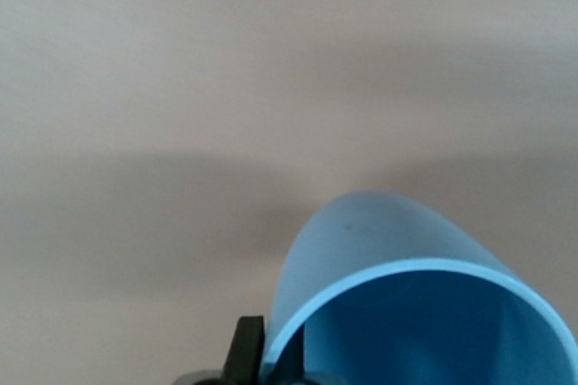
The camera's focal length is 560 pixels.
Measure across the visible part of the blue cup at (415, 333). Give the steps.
Physical size ≈ 6.9 cm
Opposite edges: (269, 326), (575, 341)
Size in the image = √((575 - 269)² + (341 - 326)²) = 306 px
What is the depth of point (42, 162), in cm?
27.7
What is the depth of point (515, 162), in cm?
29.2
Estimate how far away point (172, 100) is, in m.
0.276
